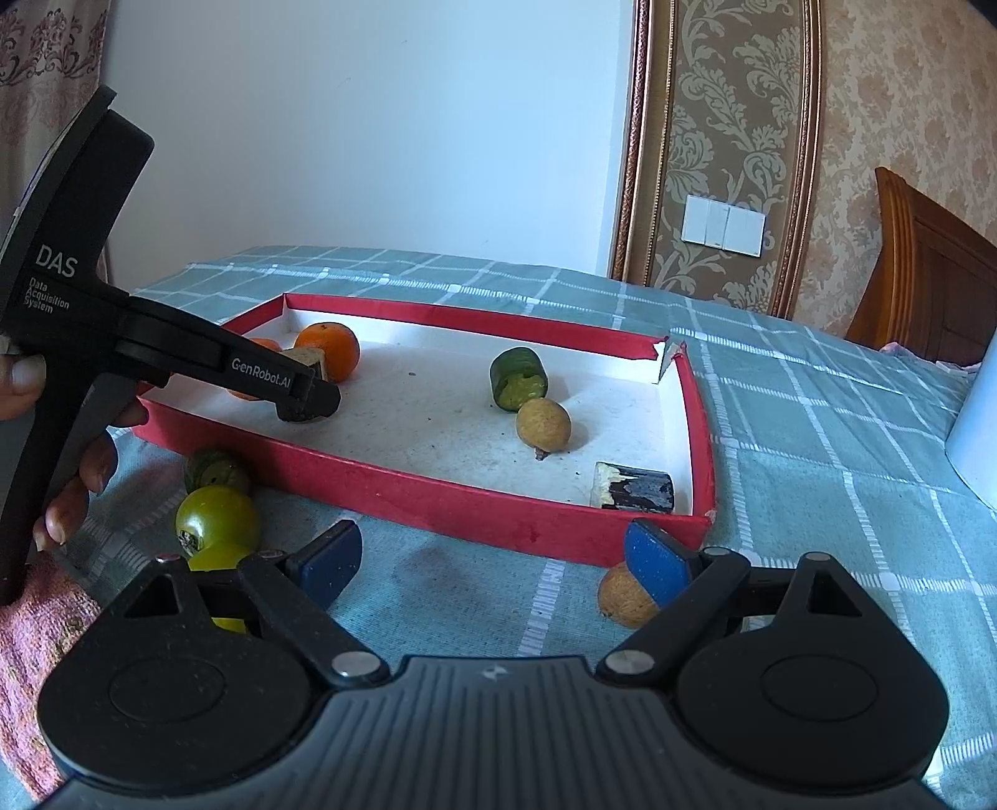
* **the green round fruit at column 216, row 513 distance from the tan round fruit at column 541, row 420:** 0.159 m.
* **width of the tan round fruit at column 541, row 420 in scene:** 0.032 m.
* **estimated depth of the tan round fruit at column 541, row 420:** 0.238 m.
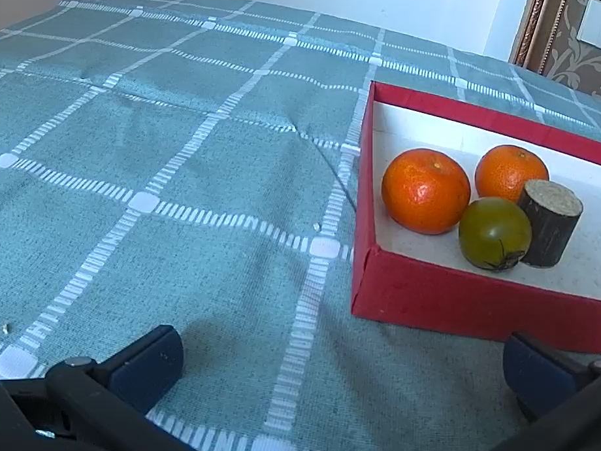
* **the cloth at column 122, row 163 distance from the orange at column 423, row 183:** 0.155 m.
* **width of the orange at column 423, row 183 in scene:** 0.042 m.
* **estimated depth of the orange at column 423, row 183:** 0.227 m.
